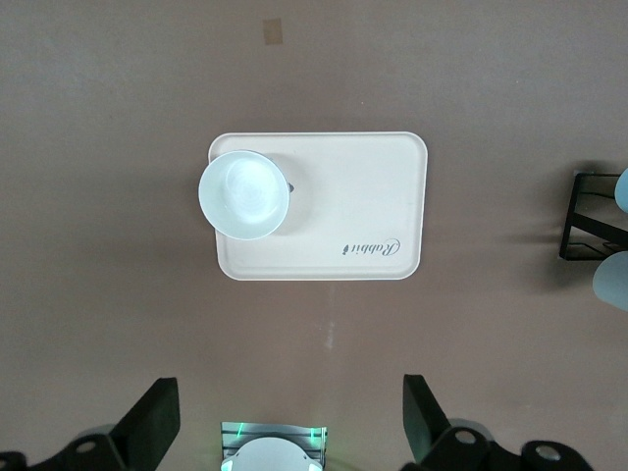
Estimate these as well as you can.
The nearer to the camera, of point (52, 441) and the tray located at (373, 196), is the tray located at (373, 196).
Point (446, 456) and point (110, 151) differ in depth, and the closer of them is point (446, 456).
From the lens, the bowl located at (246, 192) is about 539mm away.
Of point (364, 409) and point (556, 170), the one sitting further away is point (364, 409).
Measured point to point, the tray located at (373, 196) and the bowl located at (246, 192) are 183mm apart.
